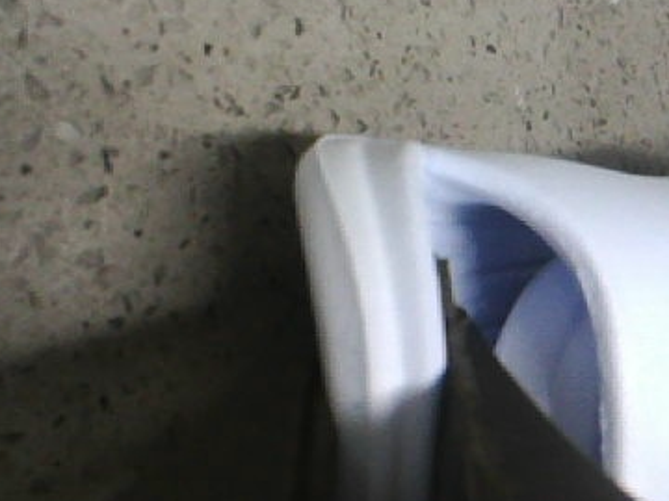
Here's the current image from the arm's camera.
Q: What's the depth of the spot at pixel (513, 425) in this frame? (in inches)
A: 3.5 inches
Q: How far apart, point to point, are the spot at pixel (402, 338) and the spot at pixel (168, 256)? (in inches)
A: 1.5 inches
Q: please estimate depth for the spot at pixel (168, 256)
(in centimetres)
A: 12.7 centimetres
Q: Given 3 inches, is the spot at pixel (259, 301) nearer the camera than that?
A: no
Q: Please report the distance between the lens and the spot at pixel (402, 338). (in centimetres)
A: 10.5 centimetres
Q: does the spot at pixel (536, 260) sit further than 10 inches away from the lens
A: no
